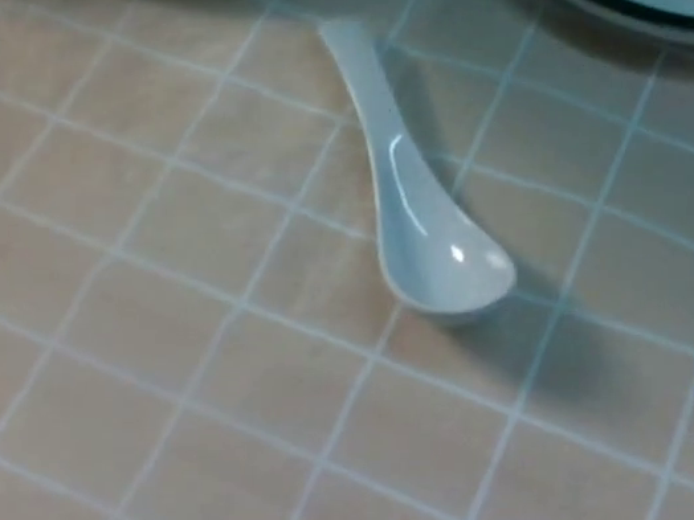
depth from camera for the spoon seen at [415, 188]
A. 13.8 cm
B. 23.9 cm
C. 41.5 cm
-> C
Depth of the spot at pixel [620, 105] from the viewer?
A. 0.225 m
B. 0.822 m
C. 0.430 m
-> C
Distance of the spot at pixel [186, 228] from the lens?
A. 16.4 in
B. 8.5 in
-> A
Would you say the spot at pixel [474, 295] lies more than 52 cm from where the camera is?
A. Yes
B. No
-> B
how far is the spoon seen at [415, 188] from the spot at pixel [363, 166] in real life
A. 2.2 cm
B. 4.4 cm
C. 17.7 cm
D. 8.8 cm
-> A
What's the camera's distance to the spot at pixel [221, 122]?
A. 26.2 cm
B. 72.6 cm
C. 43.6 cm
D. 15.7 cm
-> C
